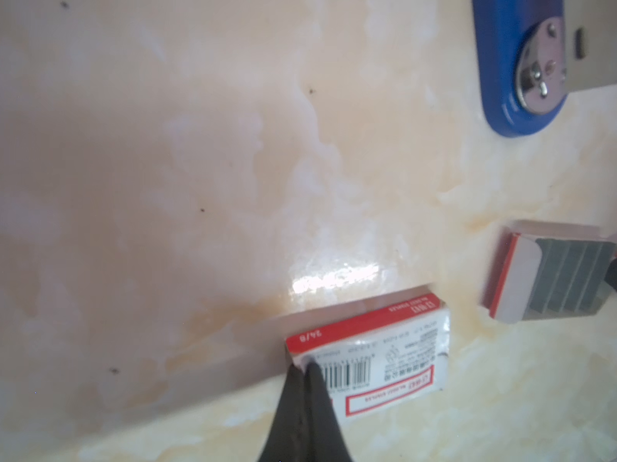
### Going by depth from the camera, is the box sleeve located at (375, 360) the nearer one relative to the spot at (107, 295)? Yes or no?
no

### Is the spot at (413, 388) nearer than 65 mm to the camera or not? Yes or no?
no

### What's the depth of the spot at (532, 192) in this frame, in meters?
0.120 m

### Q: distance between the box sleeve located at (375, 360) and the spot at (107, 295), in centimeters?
9.3 cm

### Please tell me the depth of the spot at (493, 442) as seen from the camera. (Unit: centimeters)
16.7 cm

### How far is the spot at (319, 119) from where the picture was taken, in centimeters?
8.2 cm

